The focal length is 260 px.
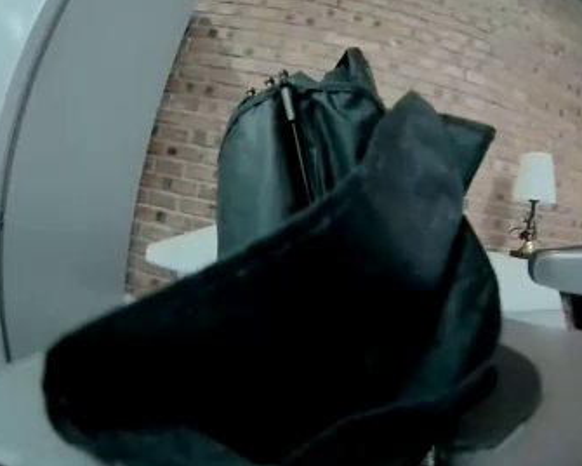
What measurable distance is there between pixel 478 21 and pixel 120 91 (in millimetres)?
1397

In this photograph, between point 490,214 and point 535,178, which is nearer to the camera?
point 535,178

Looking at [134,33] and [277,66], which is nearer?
[134,33]

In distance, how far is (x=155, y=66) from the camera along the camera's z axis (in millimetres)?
650

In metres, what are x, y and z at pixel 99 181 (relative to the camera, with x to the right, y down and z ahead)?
(-0.486, -0.109, 0.585)

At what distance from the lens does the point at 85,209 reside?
22.09 inches

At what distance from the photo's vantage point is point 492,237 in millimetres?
883

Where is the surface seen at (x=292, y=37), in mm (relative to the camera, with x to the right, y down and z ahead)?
(-5, -697, 776)

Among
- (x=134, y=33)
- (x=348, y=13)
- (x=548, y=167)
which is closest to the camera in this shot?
(x=134, y=33)

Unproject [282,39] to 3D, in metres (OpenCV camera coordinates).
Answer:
(-0.043, -0.689, 0.778)

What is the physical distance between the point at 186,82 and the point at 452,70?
1.024 m

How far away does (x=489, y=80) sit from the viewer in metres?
0.784

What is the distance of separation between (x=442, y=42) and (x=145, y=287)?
1.474 m

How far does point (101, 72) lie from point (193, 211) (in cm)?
50.8

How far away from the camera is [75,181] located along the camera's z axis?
0.499m

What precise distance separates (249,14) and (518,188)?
1.192 metres

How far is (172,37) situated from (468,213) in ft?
4.009

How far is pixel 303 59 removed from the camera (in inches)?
31.12

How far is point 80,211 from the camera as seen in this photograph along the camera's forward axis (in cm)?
54.2

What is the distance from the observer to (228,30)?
2.536ft

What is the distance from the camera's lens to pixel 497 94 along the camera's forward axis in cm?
79.3

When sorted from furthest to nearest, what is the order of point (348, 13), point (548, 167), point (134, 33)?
point (348, 13) > point (548, 167) > point (134, 33)
